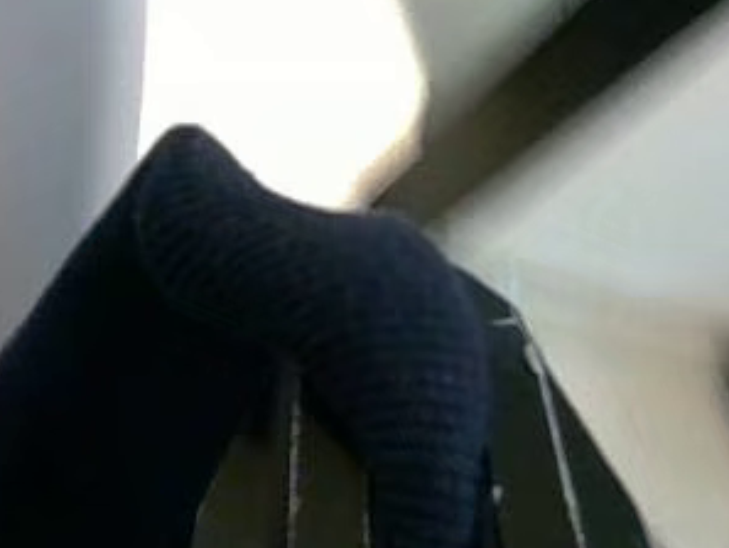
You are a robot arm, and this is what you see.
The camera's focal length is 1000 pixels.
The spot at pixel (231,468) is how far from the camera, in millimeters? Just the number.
74
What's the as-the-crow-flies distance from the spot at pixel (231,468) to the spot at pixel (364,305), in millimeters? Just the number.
15
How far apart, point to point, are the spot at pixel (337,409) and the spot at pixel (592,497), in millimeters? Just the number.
19
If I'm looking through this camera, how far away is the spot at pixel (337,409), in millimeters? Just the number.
75
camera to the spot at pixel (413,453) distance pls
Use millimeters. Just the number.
72
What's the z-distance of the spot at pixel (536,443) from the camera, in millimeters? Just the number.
75
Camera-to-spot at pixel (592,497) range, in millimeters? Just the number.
72
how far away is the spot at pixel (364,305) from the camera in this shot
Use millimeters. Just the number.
76
